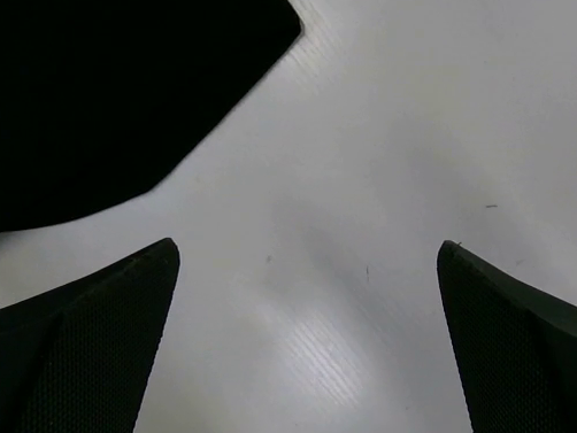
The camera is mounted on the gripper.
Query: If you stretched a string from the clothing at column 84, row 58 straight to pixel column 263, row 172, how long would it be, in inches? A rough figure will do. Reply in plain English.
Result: ~6 inches
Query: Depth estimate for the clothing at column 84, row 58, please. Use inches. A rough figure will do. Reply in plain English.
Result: Its depth is about 12 inches.
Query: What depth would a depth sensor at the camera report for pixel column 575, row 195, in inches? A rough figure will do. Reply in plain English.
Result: Pixel column 575, row 195 sits about 12 inches away.
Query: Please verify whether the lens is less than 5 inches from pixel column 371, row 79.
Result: No
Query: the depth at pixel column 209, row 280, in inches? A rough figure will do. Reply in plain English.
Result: About 14 inches from the camera.
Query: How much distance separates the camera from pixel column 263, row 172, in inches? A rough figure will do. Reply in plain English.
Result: 12 inches from the camera.
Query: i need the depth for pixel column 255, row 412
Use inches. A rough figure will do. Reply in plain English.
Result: About 15 inches.
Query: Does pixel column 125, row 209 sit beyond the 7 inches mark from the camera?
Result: Yes
